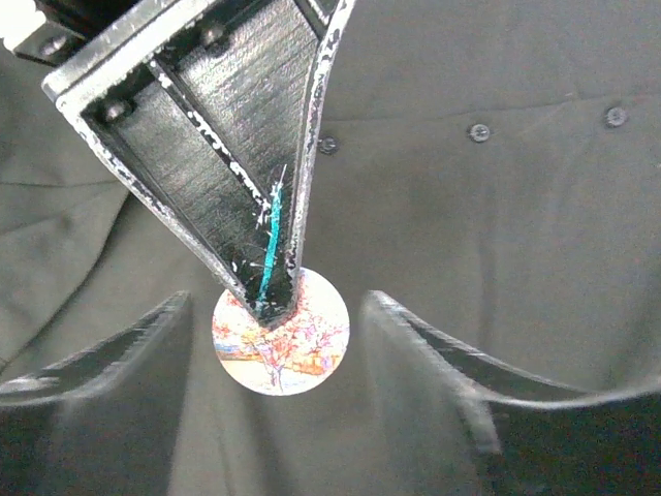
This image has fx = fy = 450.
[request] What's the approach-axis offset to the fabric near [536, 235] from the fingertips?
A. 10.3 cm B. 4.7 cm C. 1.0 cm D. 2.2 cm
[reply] A. 10.3 cm
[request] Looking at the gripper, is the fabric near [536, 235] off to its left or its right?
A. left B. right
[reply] B. right
